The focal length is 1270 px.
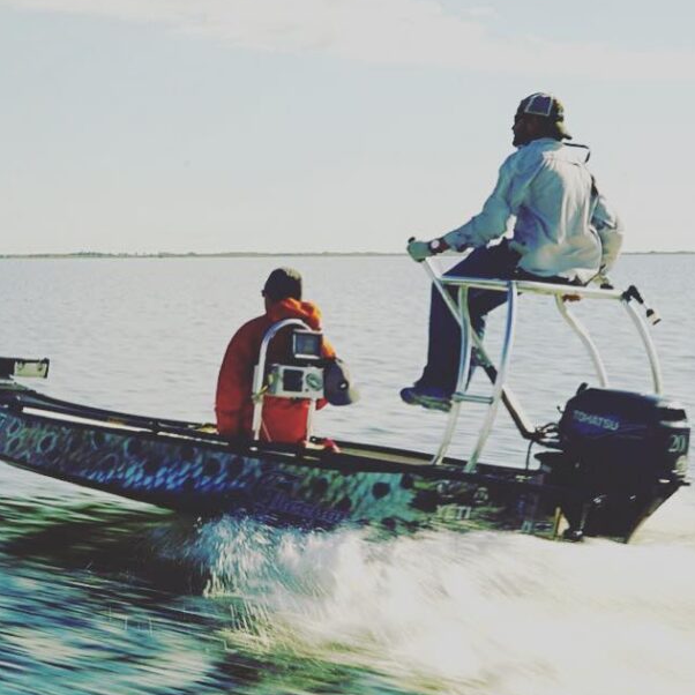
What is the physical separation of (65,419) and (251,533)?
7.05 ft

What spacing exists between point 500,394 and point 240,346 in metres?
1.93

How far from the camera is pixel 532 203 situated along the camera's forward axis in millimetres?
7570

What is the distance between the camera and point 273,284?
850cm

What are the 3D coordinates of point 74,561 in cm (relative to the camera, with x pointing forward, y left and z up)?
(906, 194, -152)

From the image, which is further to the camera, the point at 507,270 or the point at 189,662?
the point at 507,270

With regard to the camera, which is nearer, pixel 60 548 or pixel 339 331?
pixel 60 548

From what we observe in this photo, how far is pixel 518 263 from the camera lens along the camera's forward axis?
769cm

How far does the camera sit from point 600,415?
292 inches

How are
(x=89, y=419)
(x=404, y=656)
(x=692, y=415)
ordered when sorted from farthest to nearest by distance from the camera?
(x=692, y=415) > (x=89, y=419) > (x=404, y=656)

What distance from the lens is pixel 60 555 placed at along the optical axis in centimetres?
928

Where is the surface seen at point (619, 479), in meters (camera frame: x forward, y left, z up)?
(7.31, -1.57, -0.76)

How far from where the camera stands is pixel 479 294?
7939mm

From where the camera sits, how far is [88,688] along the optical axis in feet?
20.3

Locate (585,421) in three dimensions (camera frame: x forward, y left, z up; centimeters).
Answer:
(747, -141, -44)

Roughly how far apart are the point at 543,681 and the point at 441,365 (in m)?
2.46

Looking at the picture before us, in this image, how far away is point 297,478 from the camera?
8.12 metres

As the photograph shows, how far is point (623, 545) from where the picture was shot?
7.45 m

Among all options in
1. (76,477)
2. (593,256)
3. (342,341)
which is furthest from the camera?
(342,341)

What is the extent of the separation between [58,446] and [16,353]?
18481 mm

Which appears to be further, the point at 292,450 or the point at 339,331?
the point at 339,331

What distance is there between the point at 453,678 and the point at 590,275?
281 centimetres

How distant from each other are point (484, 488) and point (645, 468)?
0.95m
